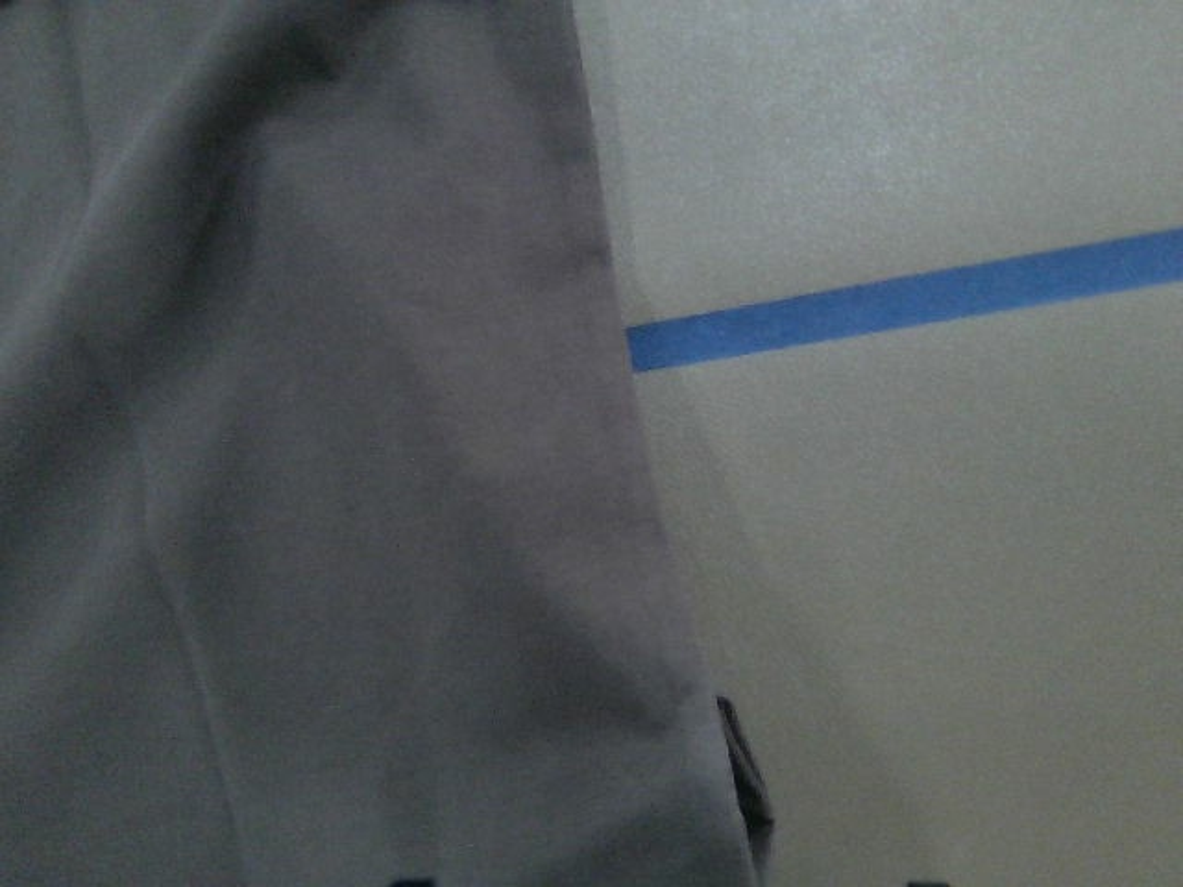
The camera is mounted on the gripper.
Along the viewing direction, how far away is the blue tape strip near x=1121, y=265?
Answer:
approx. 166 mm
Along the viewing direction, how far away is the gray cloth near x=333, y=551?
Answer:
approx. 190 mm
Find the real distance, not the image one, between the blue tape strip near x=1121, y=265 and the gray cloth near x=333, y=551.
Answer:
approx. 173 mm
